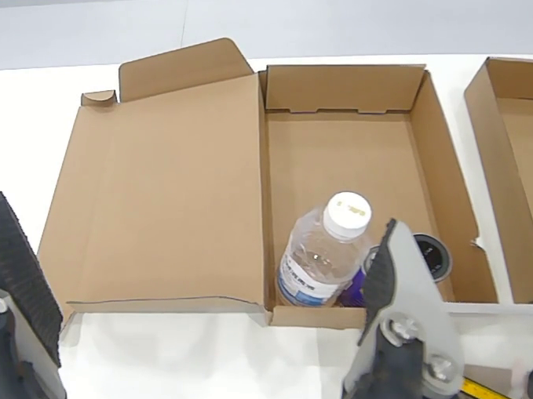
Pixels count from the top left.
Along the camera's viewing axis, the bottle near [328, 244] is 28.5 cm out.
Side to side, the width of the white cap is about 3.0 cm.
